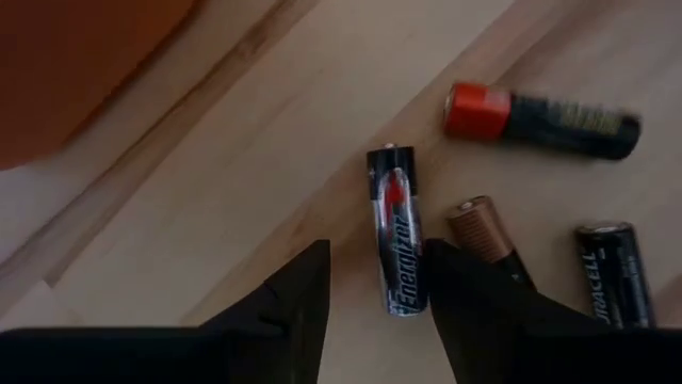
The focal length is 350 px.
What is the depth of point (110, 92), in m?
0.115
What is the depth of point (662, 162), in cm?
10.7
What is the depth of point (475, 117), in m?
0.099
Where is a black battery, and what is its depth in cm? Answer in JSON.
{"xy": [396, 244], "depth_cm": 10.2}
